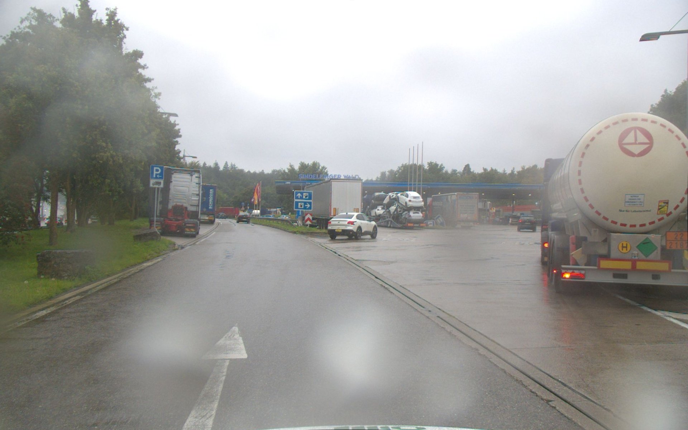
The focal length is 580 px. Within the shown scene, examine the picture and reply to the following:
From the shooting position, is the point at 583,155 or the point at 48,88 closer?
the point at 583,155

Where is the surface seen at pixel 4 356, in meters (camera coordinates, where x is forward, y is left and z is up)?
(5.97, 3.56, -1.42)

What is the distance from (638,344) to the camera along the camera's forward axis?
6.91m

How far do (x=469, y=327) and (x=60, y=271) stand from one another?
27.8 feet

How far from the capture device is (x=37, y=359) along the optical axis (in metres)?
6.05

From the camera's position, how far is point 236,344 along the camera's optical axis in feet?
22.3

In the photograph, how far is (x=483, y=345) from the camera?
7002 millimetres

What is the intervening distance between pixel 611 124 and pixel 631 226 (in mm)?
1751

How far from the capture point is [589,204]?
10.3m

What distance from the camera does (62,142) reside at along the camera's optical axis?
1895cm

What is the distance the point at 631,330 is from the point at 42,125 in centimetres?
1747

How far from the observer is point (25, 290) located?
10573 mm

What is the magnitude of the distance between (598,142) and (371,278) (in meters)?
6.02

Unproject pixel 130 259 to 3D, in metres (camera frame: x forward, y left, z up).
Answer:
(17.17, 6.49, -1.35)

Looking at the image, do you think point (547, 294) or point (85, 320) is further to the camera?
point (547, 294)

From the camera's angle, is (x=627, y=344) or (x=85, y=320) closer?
(x=627, y=344)

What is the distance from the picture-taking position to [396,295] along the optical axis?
1105 centimetres

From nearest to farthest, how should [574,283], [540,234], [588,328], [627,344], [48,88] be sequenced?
[627,344], [588,328], [574,283], [540,234], [48,88]

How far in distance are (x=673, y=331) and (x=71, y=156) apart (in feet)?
59.1

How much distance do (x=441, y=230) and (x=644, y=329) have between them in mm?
56002

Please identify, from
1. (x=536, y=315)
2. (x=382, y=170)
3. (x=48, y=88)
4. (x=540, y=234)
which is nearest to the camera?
(x=536, y=315)

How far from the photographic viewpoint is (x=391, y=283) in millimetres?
12989

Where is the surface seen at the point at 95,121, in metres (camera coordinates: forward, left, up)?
(19.02, 8.36, 2.83)
